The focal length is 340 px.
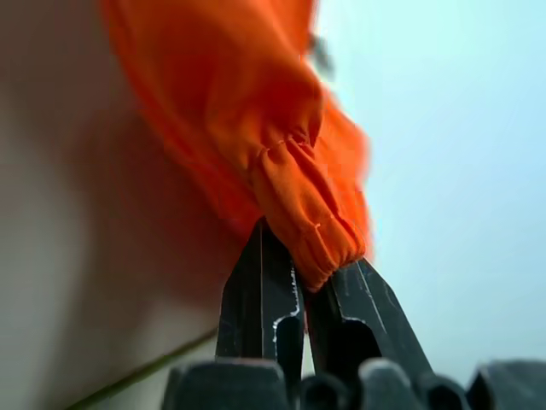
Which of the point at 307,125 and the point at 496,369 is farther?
the point at 307,125

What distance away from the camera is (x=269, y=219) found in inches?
2.76

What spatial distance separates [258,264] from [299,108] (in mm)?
35

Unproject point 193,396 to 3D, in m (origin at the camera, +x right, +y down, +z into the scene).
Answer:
(-0.011, 0.028, 0.048)

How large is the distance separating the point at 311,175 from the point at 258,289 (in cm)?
2.6

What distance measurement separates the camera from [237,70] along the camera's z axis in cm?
7.3

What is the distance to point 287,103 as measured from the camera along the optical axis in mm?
75

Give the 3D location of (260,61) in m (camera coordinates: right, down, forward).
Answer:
(-0.002, -0.030, 0.073)

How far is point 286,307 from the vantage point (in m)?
0.06

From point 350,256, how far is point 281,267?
13 mm

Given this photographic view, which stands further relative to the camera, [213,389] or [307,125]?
[307,125]

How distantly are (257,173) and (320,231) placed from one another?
18mm

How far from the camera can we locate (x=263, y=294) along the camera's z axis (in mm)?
62

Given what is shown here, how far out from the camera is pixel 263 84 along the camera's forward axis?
2.90 inches

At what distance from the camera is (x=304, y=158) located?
0.07 m

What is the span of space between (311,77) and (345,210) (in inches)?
1.20

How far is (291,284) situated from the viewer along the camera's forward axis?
0.208 ft

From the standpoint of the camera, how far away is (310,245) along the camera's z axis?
0.215ft

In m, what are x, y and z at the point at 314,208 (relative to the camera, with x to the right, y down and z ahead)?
(0.009, 0.001, 0.067)
